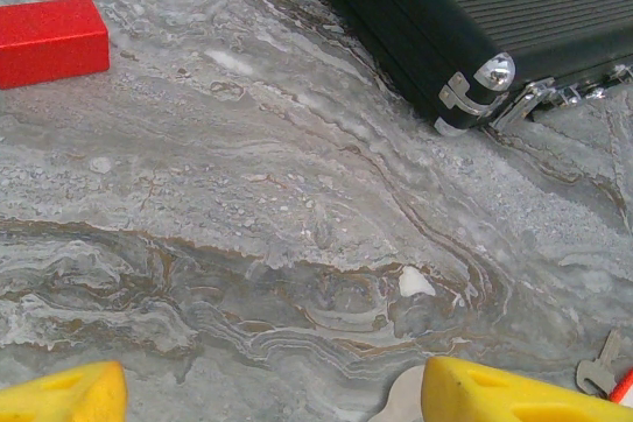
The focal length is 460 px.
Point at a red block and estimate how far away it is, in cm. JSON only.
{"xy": [51, 40], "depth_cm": 23.3}
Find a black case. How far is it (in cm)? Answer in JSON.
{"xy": [489, 26], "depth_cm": 26.9}
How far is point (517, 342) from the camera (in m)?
0.249
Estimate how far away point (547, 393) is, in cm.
7.3
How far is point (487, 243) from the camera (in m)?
0.279
